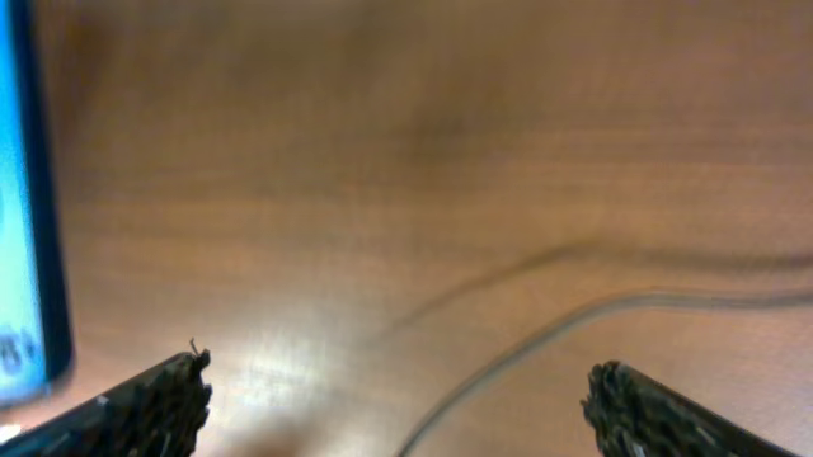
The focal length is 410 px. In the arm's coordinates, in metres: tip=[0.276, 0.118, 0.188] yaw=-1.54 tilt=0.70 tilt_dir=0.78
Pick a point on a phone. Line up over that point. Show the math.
Phone: pixel (34, 325)
Spot straight below the gripper: (557, 300)
Error right in the image ≈ -0.092 m
Error up in the image ≈ 0.009 m (measured parallel to the ground, though from here the point appears below the landing spot)
Image right, in the arm's axes = (cos(yaw), sin(yaw)) = (cos(-1.54), sin(-1.54)) = (0.031, -1.000)
Image up, in the arm's axes = (-sin(yaw), cos(yaw)) = (1.000, 0.031)
Move = error right × image right + error up × image up = -0.092 × (0.031, -1.000) + 0.009 × (1.000, 0.031) = (0.006, 0.092) m
Target = tip + move = (0.276, 0.118) + (0.006, 0.092) = (0.282, 0.210) m
Length of the move = √(0.006² + 0.092²) = 0.092 m
Already lined up (within 0.02 m)? 0.092 ≥ 0.02, so no
